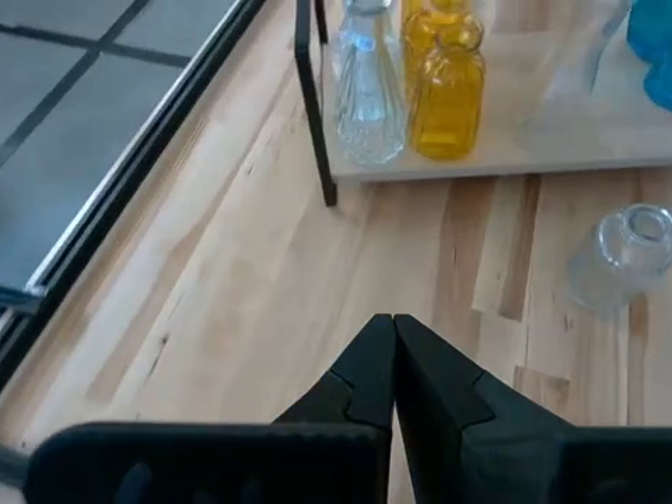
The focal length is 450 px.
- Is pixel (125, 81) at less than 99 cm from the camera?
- No.
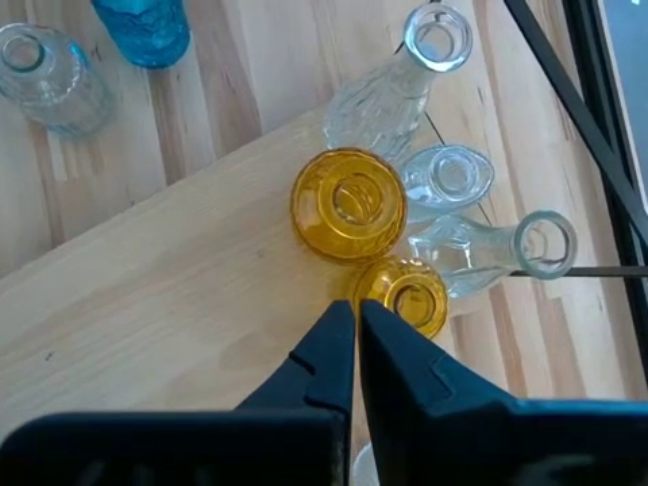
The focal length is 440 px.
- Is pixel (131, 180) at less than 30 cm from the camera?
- No.
